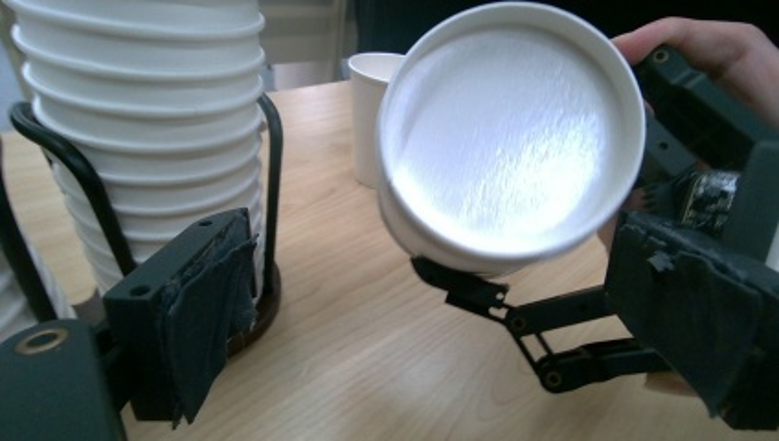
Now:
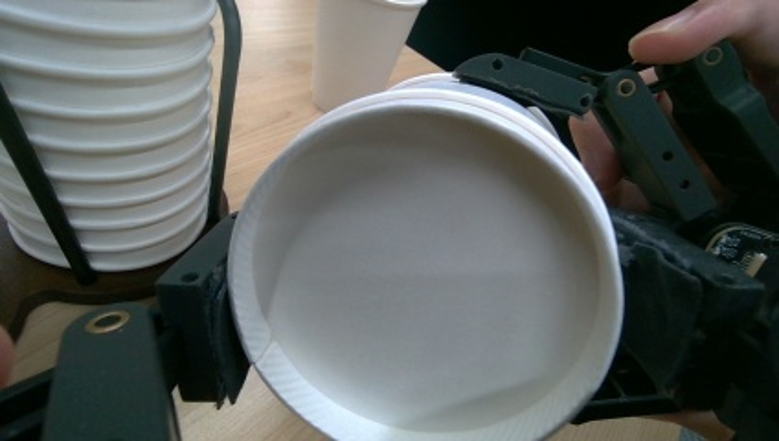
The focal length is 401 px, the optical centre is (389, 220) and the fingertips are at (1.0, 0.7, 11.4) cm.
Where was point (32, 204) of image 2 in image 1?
[114, 264]
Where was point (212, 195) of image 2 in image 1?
[266, 258]
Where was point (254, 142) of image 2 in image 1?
[303, 219]
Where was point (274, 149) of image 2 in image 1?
[321, 223]
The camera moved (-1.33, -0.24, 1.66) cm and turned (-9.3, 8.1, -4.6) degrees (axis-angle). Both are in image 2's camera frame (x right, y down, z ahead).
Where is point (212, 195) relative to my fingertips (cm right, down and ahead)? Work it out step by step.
Match in image 1: (266, 258)
Lens distortion: small, but the shift is too small to rely on once the turn is undone
Depth by eye ≈ 21.1 cm
Right of the camera = (x - centre x) × depth / focal length = (212 - 389) × 21.1 / 401 = -9.3 cm
Down from the camera = (y - centre y) × depth / focal length = (195 - 220) × 21.1 / 401 = -1.3 cm
Offset = (right, down, depth) - fingertips = (-9.3, -1.3, 21.1) - (1.0, 0.7, 11.4) = (-10.3, -2.0, 9.7) cm
Would the fingertips close on that exact spot? no
